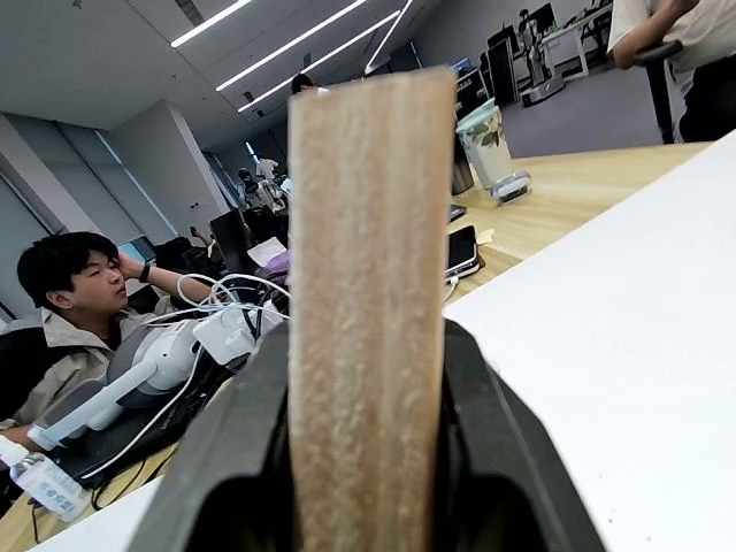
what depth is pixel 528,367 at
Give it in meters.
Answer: 0.290 m
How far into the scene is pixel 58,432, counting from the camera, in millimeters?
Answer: 545 mm
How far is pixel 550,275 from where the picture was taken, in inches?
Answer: 14.9 in
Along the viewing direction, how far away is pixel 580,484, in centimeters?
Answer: 20.1 cm
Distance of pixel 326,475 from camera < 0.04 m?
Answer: nope
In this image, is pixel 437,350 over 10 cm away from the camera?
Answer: nope
